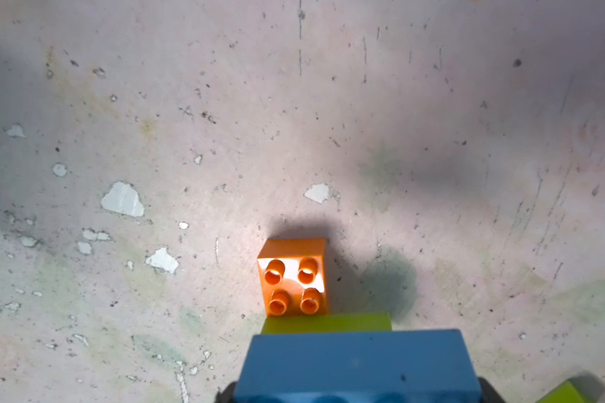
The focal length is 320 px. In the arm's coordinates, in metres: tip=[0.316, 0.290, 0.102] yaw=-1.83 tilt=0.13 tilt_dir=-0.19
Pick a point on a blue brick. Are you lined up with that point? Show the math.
Blue brick: pixel (342, 398)
Spot straight below the gripper: (351, 392)
Offset right in the picture ≈ -0.002 m
Offset up in the picture ≈ 0.012 m
Picture right, in the arm's axes = (cos(yaw), sin(yaw)) = (cos(-1.83), sin(-1.83)) = (-0.256, -0.967)
Picture up, in the arm's axes = (-sin(yaw), cos(yaw)) = (0.967, -0.256)
Move = offset right * picture right + offset up * picture up = -0.002 * (-0.256, -0.967) + 0.012 * (0.967, -0.256) = (0.012, -0.001) m
New position = tip + move = (0.316, 0.290) + (0.012, -0.001) = (0.328, 0.289) m
Distance to move = sqrt(0.012^2 + (-0.001)^2) = 0.012 m
Lined up (within 0.02 m)? 0.012 < 0.02, so yes
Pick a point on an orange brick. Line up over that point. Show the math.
Orange brick: pixel (292, 259)
Spot straight below the gripper: (351, 392)
Offset right in the picture ≈ -0.027 m
Offset up in the picture ≈ 0.012 m
Picture right, in the arm's axes = (cos(yaw), sin(yaw)) = (cos(-1.83), sin(-1.83)) = (-0.256, -0.967)
Picture up, in the arm's axes = (-sin(yaw), cos(yaw)) = (0.967, -0.256)
Move = offset right * picture right + offset up * picture up = -0.027 * (-0.256, -0.967) + 0.012 * (0.967, -0.256) = (0.019, 0.023) m
New position = tip + move = (0.316, 0.290) + (0.019, 0.023) = (0.335, 0.313) m
Distance to move = sqrt(0.019^2 + 0.023^2) = 0.030 m
Lined up before moving (within 0.02 m)? 0.030 >= 0.02, so no
